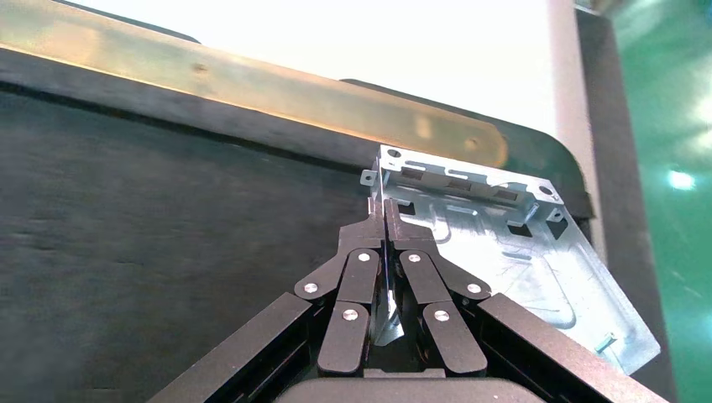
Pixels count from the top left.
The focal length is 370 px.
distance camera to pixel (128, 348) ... 17.2 cm
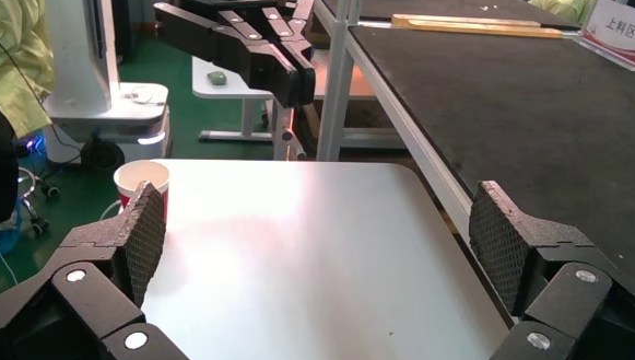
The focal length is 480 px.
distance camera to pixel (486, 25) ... 111.8 cm
